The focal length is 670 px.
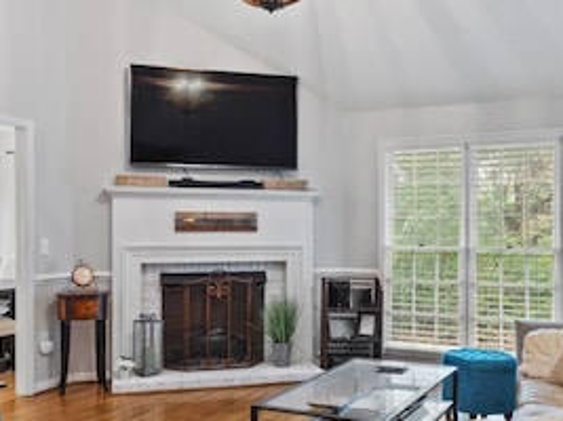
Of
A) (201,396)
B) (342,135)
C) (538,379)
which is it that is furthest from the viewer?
(342,135)

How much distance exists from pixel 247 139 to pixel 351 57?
112 cm

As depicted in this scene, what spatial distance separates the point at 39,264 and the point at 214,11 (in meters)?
2.47

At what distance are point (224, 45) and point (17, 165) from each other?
198 centimetres

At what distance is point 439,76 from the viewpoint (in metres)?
5.63

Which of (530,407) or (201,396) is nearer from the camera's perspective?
(530,407)

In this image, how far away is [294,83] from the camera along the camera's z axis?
5.94 metres

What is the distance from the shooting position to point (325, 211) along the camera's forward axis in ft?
20.3

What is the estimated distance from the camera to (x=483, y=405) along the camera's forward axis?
4.22 meters

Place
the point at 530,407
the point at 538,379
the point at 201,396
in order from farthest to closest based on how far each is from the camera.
the point at 201,396 > the point at 538,379 > the point at 530,407

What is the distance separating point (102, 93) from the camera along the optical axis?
5548mm

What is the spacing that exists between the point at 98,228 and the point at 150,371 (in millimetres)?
1231

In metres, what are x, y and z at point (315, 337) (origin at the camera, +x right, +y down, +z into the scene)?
(0.31, 1.13, 5.96)

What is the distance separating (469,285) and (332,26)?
2501mm

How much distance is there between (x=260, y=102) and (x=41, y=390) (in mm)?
2929

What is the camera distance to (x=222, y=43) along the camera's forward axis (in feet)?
19.2

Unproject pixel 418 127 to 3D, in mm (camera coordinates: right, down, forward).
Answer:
(1236, -745, 6030)

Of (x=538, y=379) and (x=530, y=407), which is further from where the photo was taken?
(x=538, y=379)

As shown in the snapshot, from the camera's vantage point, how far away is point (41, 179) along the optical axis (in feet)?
17.2

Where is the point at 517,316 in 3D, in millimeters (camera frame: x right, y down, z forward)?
(2009, 906, 5656)

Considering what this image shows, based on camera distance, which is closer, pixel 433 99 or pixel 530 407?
pixel 530 407

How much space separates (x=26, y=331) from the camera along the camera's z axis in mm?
5144

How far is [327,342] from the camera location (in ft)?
19.0
